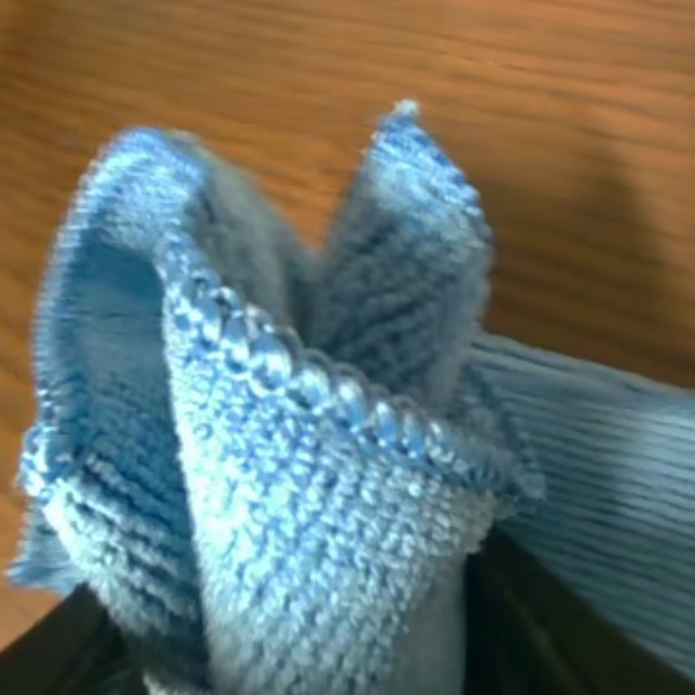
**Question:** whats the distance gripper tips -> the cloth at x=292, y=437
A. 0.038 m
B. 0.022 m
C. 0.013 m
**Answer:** A. 0.038 m

